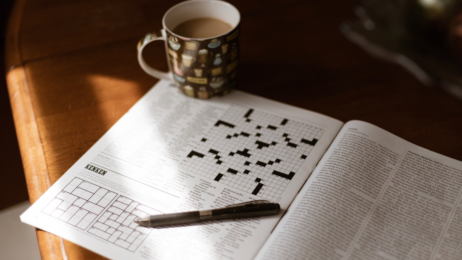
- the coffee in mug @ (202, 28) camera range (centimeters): 57
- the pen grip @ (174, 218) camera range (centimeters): 46
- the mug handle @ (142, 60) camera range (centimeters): 58
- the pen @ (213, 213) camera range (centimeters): 46
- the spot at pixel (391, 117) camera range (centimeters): 56
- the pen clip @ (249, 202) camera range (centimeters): 47
